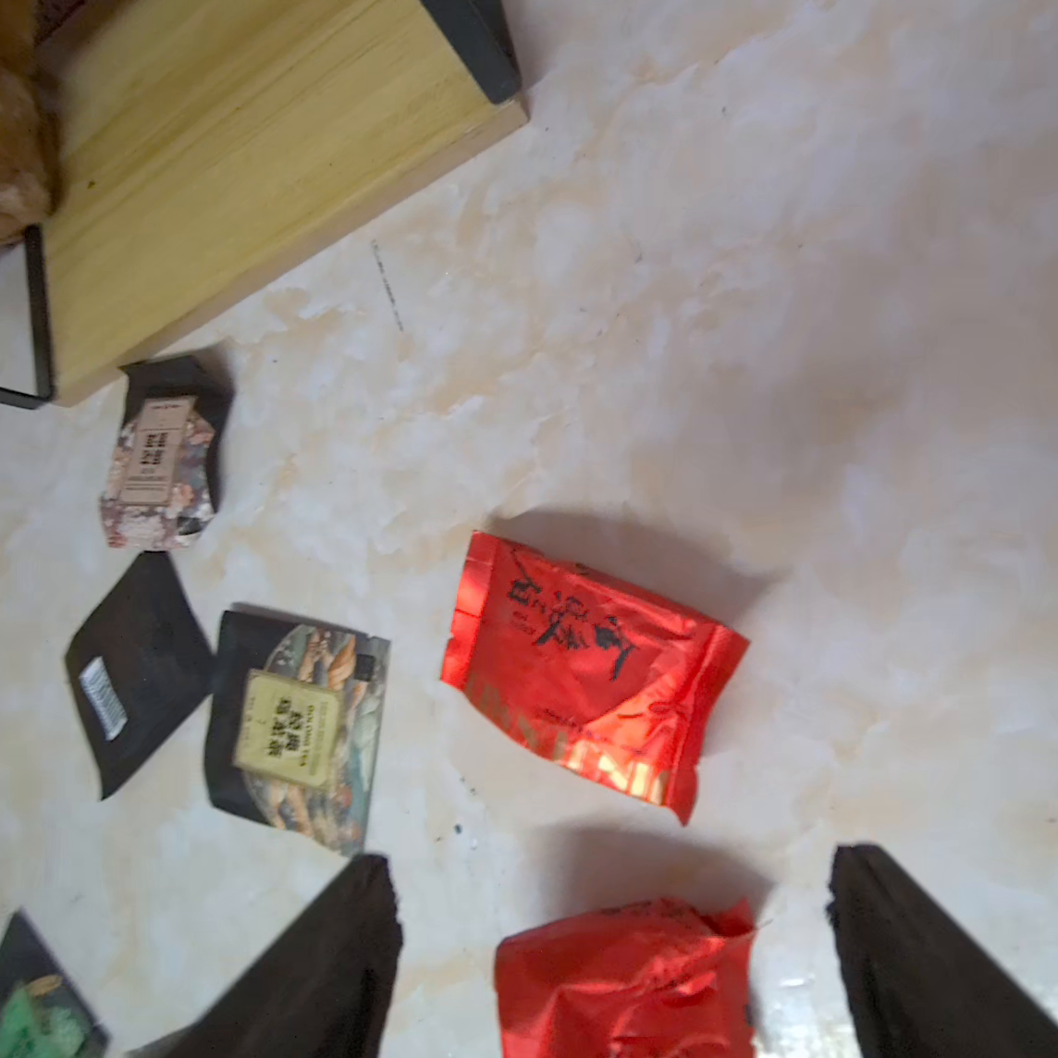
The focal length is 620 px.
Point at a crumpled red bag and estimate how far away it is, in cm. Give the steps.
Location: (626, 997)
Endpoints: (497, 1008), (749, 1003)
Size in the image = √((749 - 497)² + (1008 - 1003)²) = 252 px
Actual size ≈ 7.2 cm
Distance from the camera = focal length × actual size / size in the image = 620 × 7.2 / 252 = 17.7 cm
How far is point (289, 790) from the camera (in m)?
0.256
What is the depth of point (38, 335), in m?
0.333
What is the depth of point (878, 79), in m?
0.199
